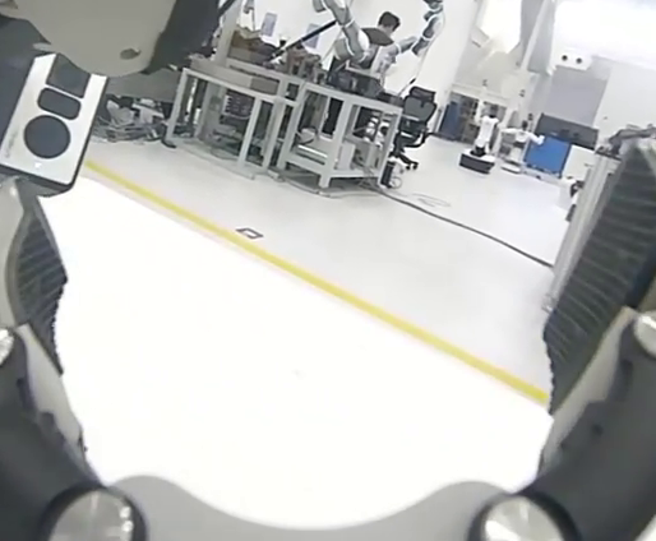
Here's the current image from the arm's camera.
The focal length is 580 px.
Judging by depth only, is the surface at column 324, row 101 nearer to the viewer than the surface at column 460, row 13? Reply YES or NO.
YES

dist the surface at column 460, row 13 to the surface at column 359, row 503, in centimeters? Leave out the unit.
662.5

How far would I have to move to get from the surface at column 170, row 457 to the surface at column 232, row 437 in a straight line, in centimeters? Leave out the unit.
5.1

